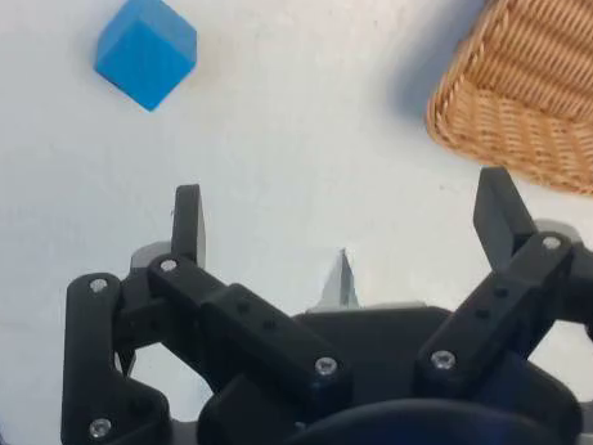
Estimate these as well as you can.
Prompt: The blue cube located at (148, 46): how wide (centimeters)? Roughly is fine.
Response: Best guess: 7 centimeters.

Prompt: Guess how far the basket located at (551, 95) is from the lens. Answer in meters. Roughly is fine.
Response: Roughly 0.58 meters.

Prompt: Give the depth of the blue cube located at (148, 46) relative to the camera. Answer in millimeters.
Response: The blue cube located at (148, 46) sits about 509 millimeters away.

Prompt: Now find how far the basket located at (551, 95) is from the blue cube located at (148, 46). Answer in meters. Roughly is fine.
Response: Roughly 0.30 meters in a straight line.

